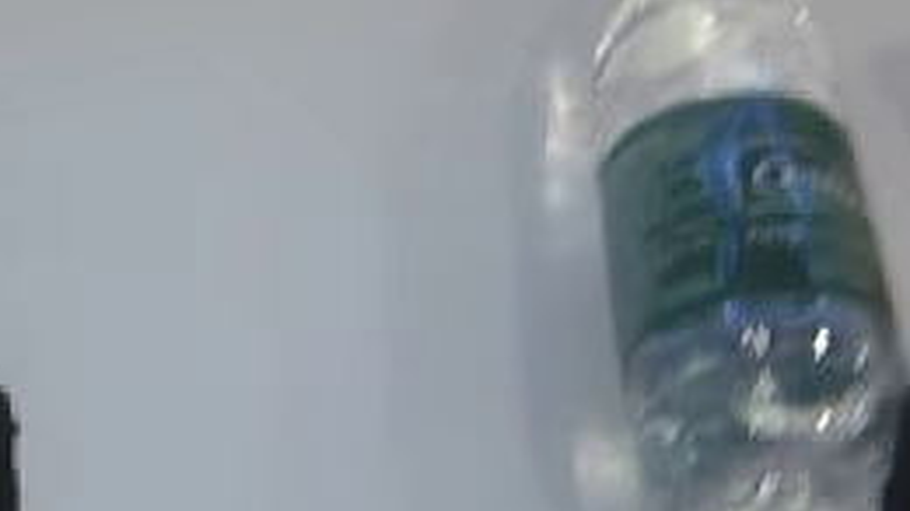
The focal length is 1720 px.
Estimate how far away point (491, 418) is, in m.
0.394
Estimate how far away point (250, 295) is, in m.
0.414
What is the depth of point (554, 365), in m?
0.404
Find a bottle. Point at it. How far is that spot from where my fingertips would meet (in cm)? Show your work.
Where the fingertips would meet: pixel (453, 502), depth ≈ 12.0 cm
Bottle: pixel (764, 376), depth ≈ 34.1 cm
Ahead = object depth - fingertip depth = 34.1 - 12.0 = 22.1 cm
Right of the fingertips ≈ 6.6 cm
Down from the fingertips ≈ 3.3 cm
Straight-line distance = √(ahead² + right² + down²) = √(22.1² + 6.6² + 3.3²) = 23.3 cm
